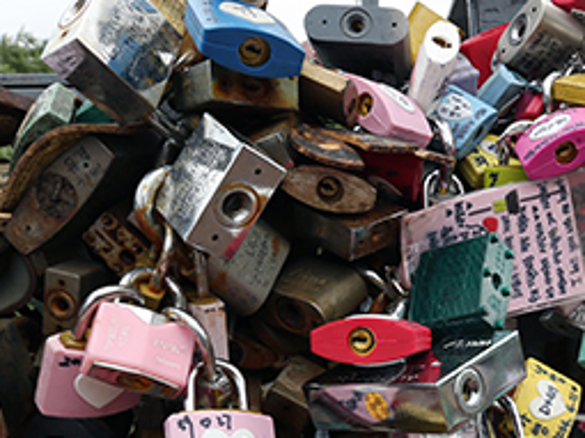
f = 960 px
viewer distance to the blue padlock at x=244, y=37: 44.6 cm.
